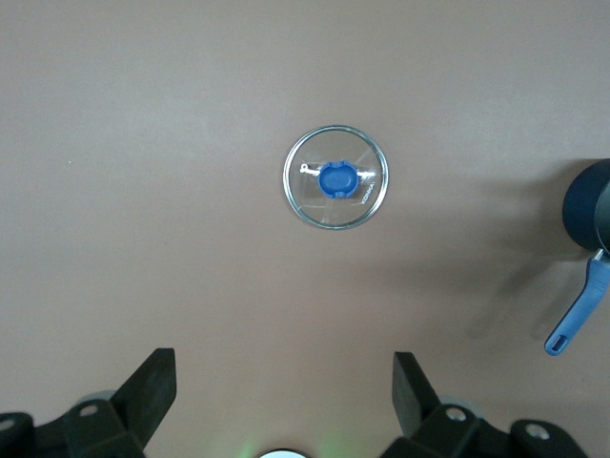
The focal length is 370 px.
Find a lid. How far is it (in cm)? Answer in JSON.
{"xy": [335, 169], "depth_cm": 56.0}
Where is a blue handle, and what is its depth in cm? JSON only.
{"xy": [551, 347], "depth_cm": 57.8}
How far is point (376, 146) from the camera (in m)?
0.606
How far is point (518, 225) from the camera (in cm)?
63.1
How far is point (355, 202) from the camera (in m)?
0.626
